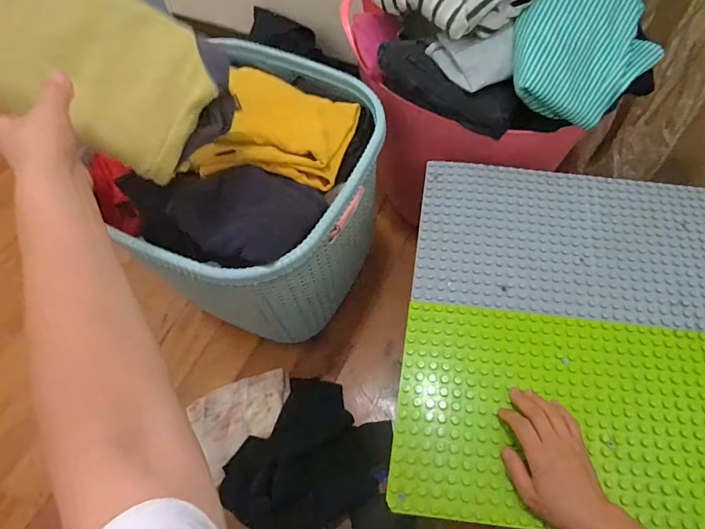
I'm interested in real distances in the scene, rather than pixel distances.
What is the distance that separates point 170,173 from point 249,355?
0.471 meters

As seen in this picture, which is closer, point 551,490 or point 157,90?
point 551,490

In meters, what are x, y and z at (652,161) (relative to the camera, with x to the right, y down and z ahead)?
(0.618, -0.212, 0.822)

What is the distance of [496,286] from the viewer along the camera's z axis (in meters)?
0.582

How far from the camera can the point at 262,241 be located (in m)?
0.621

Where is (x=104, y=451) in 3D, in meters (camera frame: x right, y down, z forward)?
(-0.135, 0.104, 0.259)

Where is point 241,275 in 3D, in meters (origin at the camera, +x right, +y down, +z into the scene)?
(-0.134, 0.015, 0.566)

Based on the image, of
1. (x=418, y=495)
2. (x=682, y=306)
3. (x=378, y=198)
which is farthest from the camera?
(x=378, y=198)

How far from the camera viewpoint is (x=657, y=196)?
0.626 m

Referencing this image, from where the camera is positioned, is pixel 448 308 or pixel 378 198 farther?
pixel 378 198

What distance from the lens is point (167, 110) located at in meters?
0.487

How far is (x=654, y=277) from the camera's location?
1.849ft

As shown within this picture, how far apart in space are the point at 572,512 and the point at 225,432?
58.9 centimetres

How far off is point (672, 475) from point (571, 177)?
43.8 cm

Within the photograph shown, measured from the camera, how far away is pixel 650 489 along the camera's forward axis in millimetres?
441

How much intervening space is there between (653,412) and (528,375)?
6.07 inches

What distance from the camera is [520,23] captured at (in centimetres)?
61.5

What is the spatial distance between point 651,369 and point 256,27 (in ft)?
3.748

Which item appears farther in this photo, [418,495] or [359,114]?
[359,114]

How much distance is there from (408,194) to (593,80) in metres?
0.438

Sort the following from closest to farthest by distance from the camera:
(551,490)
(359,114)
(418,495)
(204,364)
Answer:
(551,490) < (418,495) < (359,114) < (204,364)

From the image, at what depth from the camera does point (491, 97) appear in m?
0.627

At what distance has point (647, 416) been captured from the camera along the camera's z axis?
47.7cm
